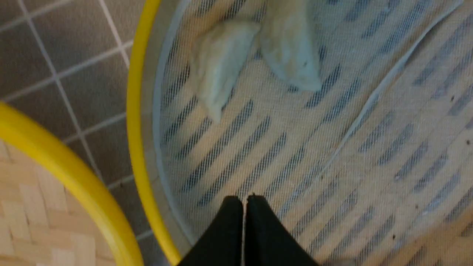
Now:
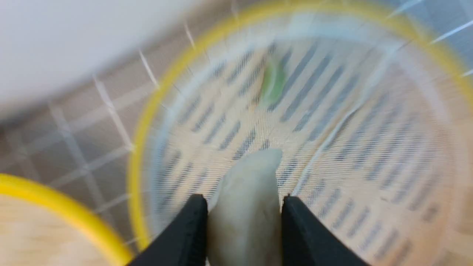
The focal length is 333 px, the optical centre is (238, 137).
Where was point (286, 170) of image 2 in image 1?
[346, 95]
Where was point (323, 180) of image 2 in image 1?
[393, 112]
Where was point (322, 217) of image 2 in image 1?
[380, 158]
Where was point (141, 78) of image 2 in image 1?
out of view
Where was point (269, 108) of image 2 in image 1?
[330, 0]
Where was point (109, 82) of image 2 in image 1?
out of view
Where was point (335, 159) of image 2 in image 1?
[412, 83]
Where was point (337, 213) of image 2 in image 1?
[401, 154]
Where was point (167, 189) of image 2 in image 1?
[176, 111]
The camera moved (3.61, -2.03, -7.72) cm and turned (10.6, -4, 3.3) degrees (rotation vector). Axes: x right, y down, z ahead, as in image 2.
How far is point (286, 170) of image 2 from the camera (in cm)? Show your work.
Same point in image 1: (346, 95)
Lens distortion: small
Corrected for the turn = (346, 95) rotated by (-10.6, 4, -3.3) degrees = (371, 150)
Disparity in x = 371 - 286 = 85 px
Pixels from centre = 371 - 238 = 133 px
Depth = (focal length · move right - pixels from centre · move ahead) / disparity = (333 · 3.61 - 133 · (-7.72)) / 85 = (1202.13 - (-1026.76)) / 85 = 2228.89 / 85 = 26.2 cm
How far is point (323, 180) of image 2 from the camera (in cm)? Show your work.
Same point in image 1: (393, 112)
Lens distortion: small
Corrected for the turn = (393, 112) rotated by (-10.6, 4, -3.3) degrees = (422, 164)
Disparity in x = 422 - 323 = 99 px
Pixels from centre = 422 - 238 = 184 px
Depth = (focal length · move right - pixels from centre · move ahead) / disparity = (333 · 3.61 - 184 · (-7.72)) / 99 = (1202.13 - (-1420.48)) / 99 = 2622.61 / 99 = 26.5 cm
